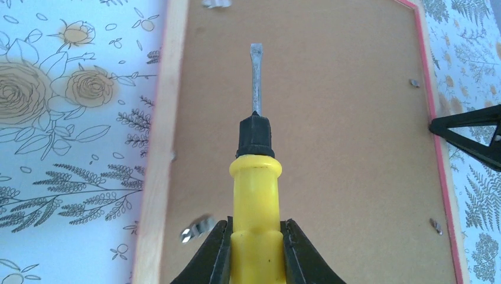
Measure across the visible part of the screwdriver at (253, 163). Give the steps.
Actual size ≈ 1.7 cm
Opposite edges: (231, 164), (279, 163)
Size in pixels = √((279 − 231)² + (164 − 163)²) = 48 px
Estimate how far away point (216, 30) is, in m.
0.22
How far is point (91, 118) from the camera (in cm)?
16.4
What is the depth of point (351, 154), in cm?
25.6
